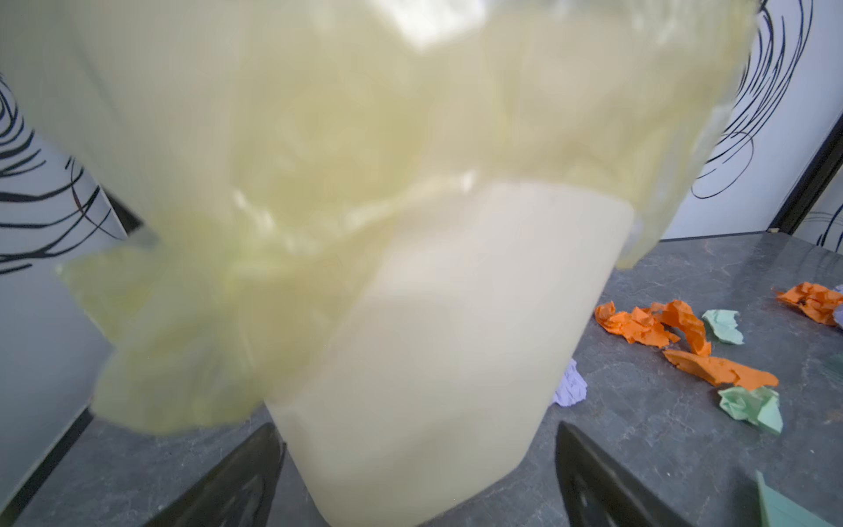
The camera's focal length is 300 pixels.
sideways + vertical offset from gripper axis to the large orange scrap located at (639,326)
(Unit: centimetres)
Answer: 27.7 centimetres to the right and 13.6 centimetres down
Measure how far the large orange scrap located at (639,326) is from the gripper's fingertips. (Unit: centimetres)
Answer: 38.5 centimetres
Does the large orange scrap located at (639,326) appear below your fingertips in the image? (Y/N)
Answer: N
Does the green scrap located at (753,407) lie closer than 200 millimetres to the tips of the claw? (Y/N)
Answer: N
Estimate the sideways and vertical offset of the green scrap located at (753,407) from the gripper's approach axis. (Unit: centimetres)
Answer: 30.9 centimetres to the right and 13.9 centimetres down
